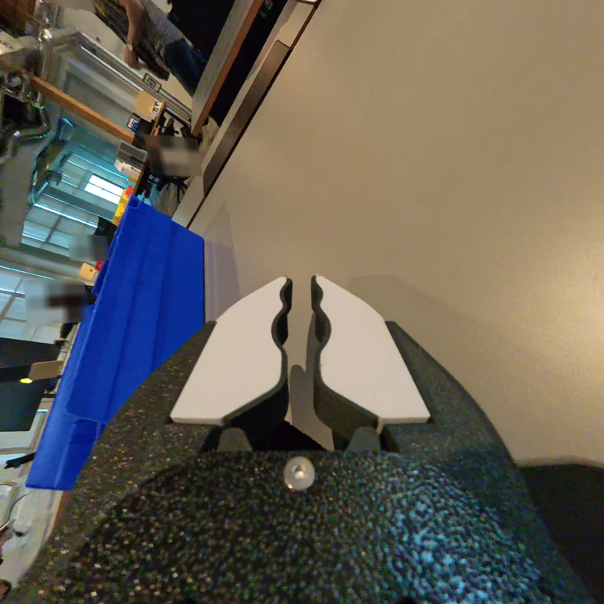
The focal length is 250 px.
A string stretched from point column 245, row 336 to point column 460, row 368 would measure 3.3 in.
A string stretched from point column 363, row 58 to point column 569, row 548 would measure 11.9 in.
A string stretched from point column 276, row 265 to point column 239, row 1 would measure 81.5 in.
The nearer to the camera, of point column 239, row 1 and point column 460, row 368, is point column 460, row 368.
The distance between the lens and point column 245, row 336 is 3.5 in.
